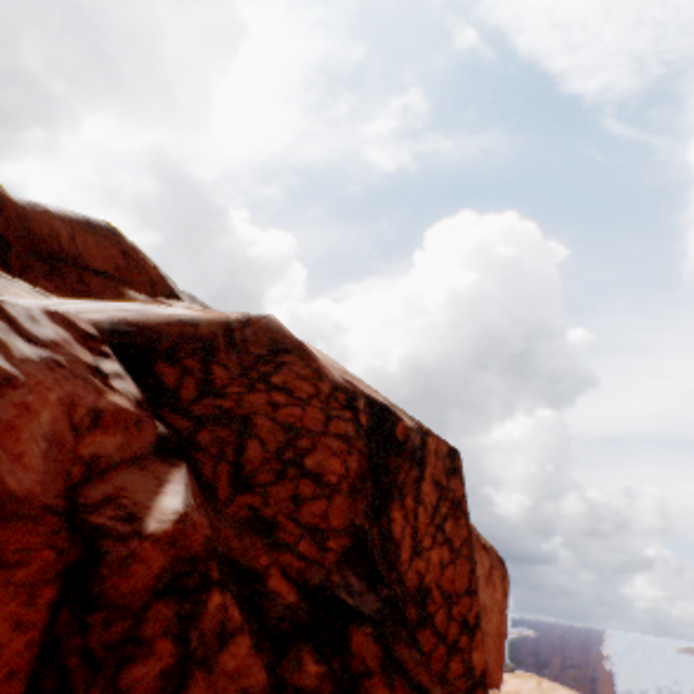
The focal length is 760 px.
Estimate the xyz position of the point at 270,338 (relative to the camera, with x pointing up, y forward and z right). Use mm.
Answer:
(79, 10162, -1081)

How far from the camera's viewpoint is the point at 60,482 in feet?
20.0

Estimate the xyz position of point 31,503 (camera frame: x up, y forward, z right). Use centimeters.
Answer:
(-128, 578, -256)

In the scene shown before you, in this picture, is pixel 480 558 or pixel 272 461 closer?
pixel 272 461

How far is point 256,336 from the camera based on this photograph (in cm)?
1006

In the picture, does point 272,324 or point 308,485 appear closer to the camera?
point 308,485

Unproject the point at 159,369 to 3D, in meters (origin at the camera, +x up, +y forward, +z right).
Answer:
(-0.28, 8.60, -2.21)

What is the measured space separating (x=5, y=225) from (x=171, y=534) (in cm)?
1864

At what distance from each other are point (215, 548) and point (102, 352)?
103 inches

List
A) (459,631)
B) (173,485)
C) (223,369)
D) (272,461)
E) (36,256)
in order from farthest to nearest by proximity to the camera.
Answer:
(36,256)
(459,631)
(223,369)
(272,461)
(173,485)

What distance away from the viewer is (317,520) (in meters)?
8.25

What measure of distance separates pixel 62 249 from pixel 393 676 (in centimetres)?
1995

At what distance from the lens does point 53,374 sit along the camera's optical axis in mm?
6348

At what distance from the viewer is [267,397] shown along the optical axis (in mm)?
9087

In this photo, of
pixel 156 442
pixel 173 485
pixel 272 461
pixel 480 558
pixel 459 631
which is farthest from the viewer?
pixel 480 558

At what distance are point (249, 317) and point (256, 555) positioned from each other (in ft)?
12.9

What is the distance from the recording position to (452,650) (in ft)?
37.8

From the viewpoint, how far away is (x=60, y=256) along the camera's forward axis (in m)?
23.6

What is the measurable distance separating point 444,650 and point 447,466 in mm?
2844

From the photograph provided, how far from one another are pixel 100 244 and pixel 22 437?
20957 mm

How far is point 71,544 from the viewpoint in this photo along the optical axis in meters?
5.42

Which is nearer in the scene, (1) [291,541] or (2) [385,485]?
(1) [291,541]

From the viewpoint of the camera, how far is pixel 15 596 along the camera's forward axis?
5.03m
